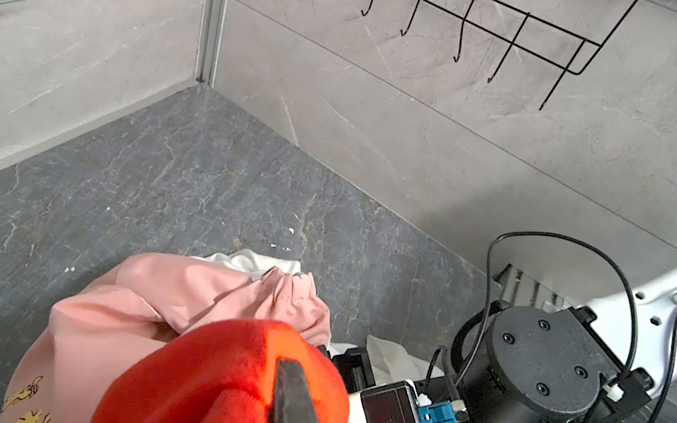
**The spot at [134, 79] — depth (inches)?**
29.8 in

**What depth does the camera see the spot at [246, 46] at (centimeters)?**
86.1 cm

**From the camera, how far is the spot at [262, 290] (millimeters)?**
482 mm

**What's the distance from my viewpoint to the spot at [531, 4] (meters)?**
0.611 m

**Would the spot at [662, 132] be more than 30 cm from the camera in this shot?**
Yes

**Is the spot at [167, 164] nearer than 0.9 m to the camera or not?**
Yes

